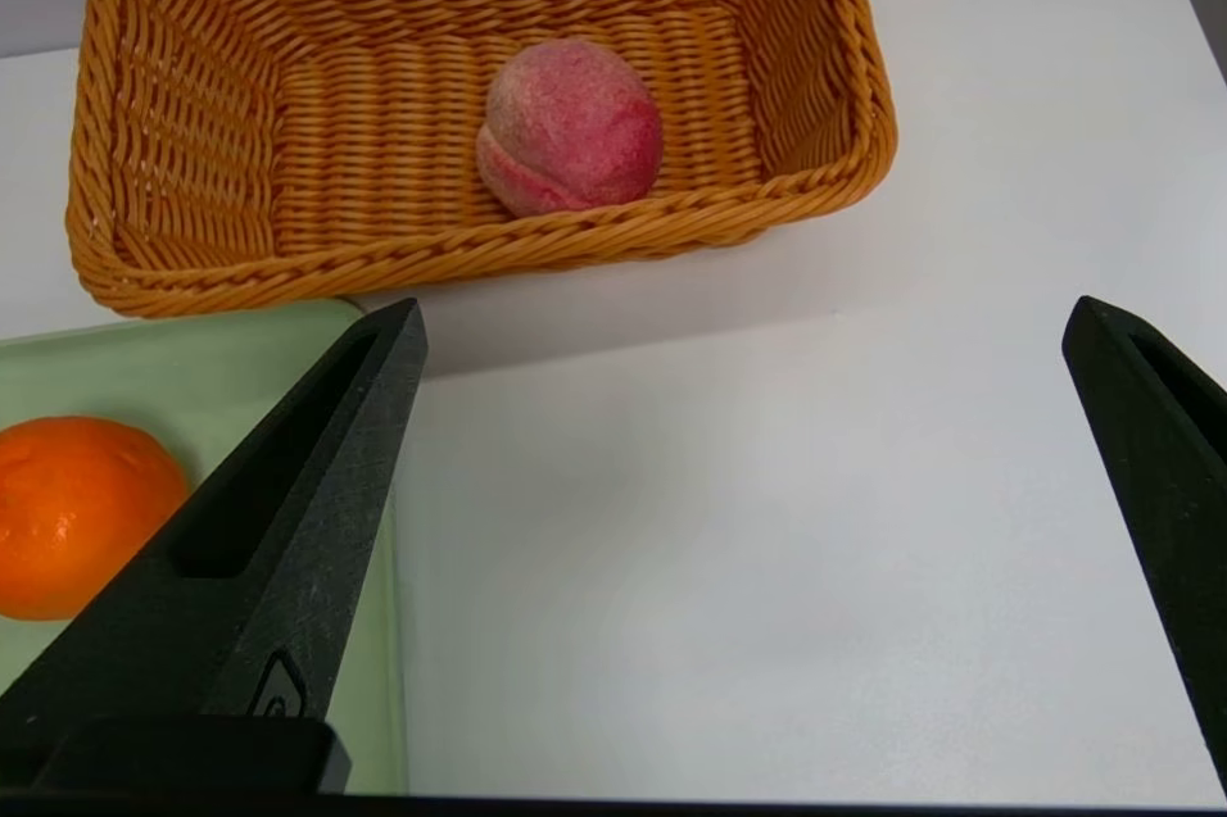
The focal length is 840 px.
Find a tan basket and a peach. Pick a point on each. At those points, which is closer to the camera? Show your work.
Tan basket: at (229, 86), depth ≈ 37.0 cm
Peach: at (573, 125), depth ≈ 30.5 cm
Compare the depths: 30.5 < 37.0
Closer to the camera: peach
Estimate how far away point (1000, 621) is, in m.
0.323
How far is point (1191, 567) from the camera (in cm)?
8.8
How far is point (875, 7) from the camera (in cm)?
42.3
